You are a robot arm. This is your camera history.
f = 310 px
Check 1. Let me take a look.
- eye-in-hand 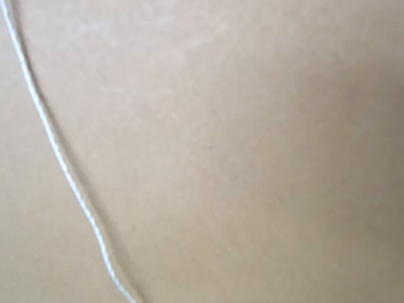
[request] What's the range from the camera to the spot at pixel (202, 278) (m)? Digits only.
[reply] 0.075
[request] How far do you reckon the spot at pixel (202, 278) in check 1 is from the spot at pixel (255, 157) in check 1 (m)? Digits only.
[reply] 0.033
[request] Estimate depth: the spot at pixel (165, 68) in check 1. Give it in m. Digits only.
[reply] 0.064
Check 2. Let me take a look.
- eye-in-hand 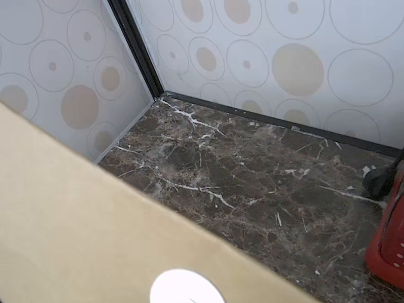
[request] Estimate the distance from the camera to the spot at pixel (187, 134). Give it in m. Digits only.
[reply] 0.745
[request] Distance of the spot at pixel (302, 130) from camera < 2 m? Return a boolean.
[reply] True
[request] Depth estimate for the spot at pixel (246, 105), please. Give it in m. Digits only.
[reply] 0.761
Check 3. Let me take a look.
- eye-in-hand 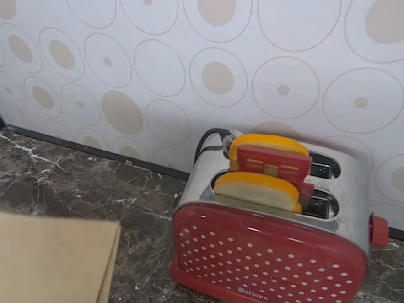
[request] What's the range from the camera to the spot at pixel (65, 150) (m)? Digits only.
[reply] 0.754
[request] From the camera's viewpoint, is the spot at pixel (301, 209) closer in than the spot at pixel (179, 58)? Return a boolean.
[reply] True
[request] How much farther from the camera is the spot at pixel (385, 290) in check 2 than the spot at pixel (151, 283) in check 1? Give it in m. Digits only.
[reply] 0.329
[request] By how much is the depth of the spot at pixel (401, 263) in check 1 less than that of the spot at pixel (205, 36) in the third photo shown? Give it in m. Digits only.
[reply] 0.444
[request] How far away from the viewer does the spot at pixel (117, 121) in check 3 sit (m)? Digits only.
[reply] 0.703
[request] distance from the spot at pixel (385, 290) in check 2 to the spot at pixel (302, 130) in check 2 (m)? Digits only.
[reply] 0.323
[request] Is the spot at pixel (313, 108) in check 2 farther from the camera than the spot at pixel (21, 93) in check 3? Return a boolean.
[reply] False
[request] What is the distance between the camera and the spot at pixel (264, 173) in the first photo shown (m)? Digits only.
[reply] 0.063
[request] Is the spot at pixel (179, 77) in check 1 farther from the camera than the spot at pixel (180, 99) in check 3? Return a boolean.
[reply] False
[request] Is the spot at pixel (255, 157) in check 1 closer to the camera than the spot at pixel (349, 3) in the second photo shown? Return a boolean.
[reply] True
